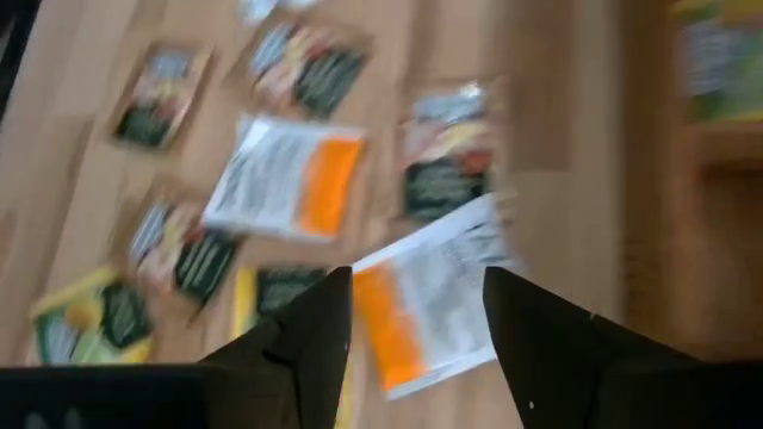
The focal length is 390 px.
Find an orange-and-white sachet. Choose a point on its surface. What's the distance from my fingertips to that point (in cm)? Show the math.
Where the fingertips would meet: at (425, 281), depth ≈ 10.9 cm
Orange-and-white sachet: at (430, 303), depth ≈ 17.8 cm
Forward = object depth - fingertip depth = 17.8 - 10.9 = 6.9 cm
Right of the fingertips ≈ 0.9 cm
Down from the fingertips ≈ 2.2 cm
Straight-line distance = √(forward² + right² + down²) = √(6.9² + 0.9² + 2.2²) = 7.3 cm
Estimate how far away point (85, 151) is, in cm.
26.4
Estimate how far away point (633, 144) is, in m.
0.170
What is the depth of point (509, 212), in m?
0.183
